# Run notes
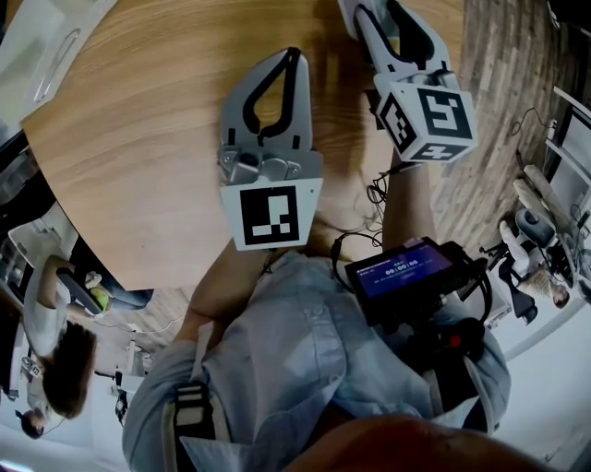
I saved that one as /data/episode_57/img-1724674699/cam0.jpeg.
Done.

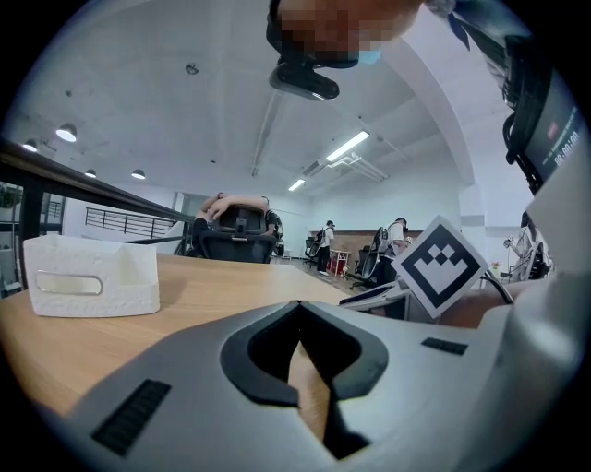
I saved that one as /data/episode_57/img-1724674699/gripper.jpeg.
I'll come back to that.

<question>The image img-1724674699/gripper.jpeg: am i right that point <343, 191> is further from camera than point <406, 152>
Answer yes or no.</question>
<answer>yes</answer>
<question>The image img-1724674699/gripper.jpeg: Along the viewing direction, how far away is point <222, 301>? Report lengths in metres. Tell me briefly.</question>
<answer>Maybe 0.27 m.</answer>
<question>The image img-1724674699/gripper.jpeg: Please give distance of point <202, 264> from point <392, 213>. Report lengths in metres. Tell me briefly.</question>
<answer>About 3.68 m.</answer>
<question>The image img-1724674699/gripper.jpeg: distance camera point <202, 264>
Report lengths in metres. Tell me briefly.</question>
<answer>About 0.53 m from the camera.</answer>
